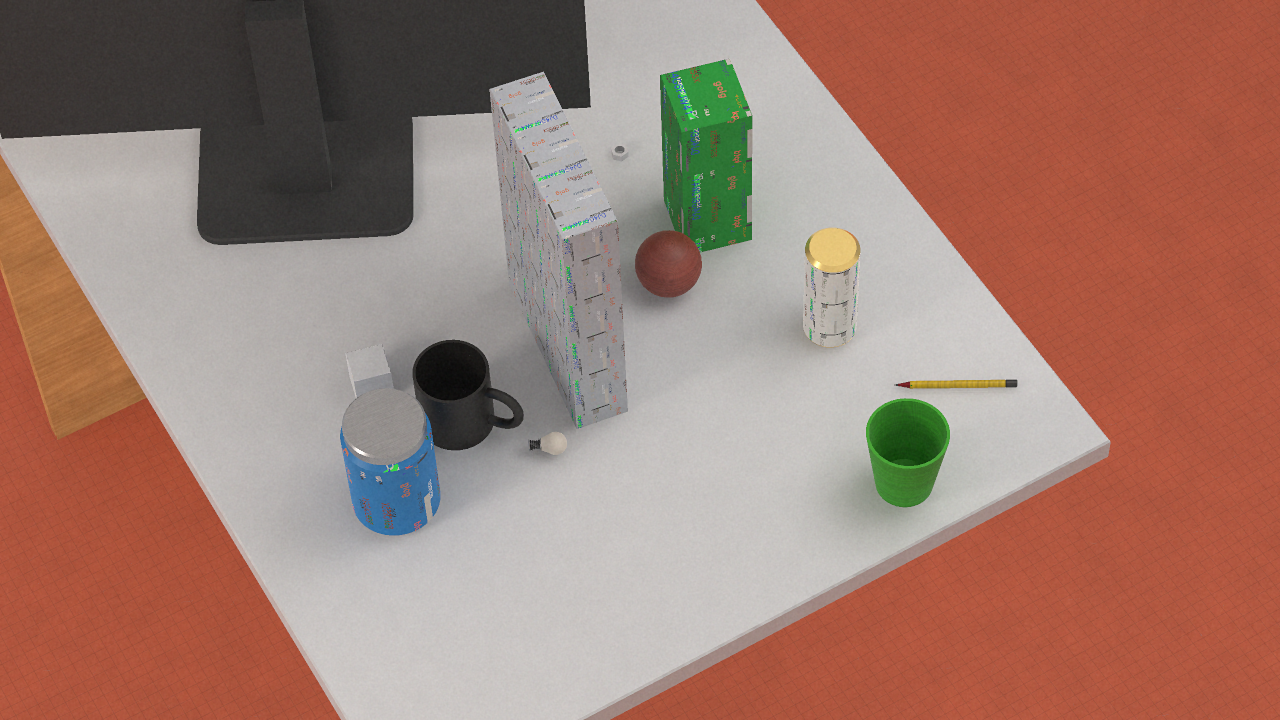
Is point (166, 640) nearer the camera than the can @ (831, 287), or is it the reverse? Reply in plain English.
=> It's the can @ (831, 287).
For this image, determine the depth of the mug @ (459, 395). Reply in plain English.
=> 3.17 m from the camera.
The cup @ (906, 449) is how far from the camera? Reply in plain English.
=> Estimated at 3.11 m.
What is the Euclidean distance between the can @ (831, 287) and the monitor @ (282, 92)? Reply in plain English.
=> Best guess: 0.57 m.
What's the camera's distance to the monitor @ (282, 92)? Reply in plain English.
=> I'd estimate 3.18 m.
